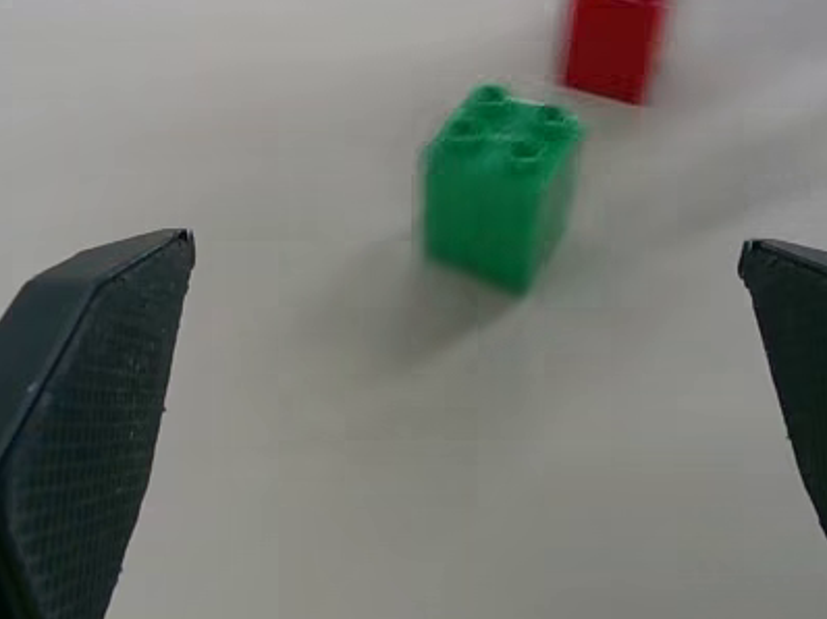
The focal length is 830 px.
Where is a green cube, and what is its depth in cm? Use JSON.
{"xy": [501, 160], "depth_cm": 19.9}
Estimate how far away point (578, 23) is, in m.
0.267
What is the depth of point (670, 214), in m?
0.233
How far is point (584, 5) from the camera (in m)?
0.263
